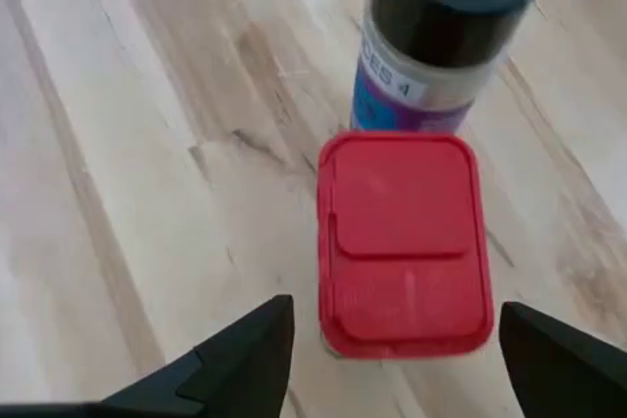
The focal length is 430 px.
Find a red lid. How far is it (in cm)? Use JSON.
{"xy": [406, 306], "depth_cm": 11.5}
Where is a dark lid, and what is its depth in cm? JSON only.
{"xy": [451, 34], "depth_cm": 11.2}
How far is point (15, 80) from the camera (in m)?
0.21
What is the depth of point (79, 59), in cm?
21.4
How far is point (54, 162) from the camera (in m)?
0.20
